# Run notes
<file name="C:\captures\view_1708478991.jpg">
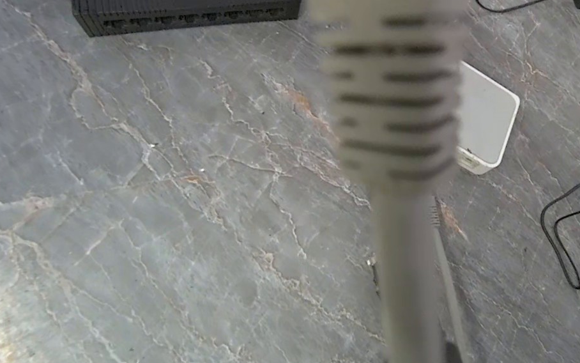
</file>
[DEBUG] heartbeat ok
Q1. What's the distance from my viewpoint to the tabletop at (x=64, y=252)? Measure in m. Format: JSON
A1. {"result_m": 0.302}

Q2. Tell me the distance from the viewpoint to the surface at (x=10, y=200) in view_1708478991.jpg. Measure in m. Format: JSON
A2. {"result_m": 0.308}

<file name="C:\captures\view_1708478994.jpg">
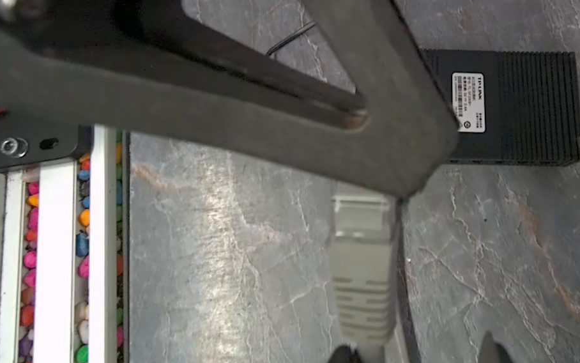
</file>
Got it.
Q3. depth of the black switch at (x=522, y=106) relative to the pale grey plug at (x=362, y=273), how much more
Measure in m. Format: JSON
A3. {"result_m": 0.150}

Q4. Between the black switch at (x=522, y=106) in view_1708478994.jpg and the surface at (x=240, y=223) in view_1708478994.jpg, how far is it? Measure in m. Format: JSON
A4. {"result_m": 0.188}

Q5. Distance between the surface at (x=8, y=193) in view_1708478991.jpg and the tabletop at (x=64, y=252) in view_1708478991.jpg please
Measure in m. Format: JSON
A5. {"result_m": 0.046}

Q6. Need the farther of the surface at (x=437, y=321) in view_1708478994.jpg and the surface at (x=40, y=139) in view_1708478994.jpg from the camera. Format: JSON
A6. {"result": "surface at (x=40, y=139) in view_1708478994.jpg"}

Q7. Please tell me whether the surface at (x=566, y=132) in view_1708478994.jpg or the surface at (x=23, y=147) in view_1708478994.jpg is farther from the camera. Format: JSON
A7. {"result": "surface at (x=23, y=147) in view_1708478994.jpg"}

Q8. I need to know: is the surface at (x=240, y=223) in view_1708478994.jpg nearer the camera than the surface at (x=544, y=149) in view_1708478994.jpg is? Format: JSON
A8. {"result": false}

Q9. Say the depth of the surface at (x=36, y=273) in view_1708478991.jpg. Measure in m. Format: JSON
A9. {"result_m": 0.299}

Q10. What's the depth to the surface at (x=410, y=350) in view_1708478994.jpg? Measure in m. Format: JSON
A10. {"result_m": 0.258}

